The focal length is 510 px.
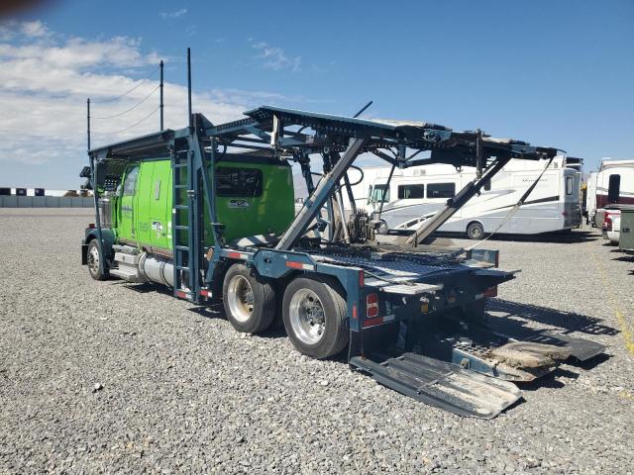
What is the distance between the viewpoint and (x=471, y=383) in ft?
15.5

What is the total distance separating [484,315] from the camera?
6895 mm

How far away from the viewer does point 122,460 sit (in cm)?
353

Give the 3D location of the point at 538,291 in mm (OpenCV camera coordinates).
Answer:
(4269, 1041, 9789)

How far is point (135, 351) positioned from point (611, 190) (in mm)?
20365

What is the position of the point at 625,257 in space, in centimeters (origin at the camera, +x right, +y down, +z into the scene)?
(931, 61, 1531)

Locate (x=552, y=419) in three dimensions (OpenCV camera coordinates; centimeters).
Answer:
(195, 151, 422)

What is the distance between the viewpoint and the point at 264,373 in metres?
5.23

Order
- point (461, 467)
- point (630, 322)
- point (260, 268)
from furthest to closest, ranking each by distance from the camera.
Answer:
point (630, 322)
point (260, 268)
point (461, 467)

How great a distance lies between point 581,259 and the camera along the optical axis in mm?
14805

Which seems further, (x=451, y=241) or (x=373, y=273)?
(x=451, y=241)

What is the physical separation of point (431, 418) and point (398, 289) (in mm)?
1258

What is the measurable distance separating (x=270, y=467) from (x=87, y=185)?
937cm

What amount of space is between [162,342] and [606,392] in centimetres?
488

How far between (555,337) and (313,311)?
292 centimetres

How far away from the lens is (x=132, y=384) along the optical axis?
4.91 m

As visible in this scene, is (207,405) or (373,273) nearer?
(207,405)

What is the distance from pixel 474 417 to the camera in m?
4.16

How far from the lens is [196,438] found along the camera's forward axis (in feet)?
12.6

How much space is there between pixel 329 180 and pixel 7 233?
23.2 meters

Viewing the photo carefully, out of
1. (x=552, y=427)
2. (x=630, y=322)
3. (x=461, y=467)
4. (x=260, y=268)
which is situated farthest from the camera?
(x=630, y=322)

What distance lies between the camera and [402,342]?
5.61 m
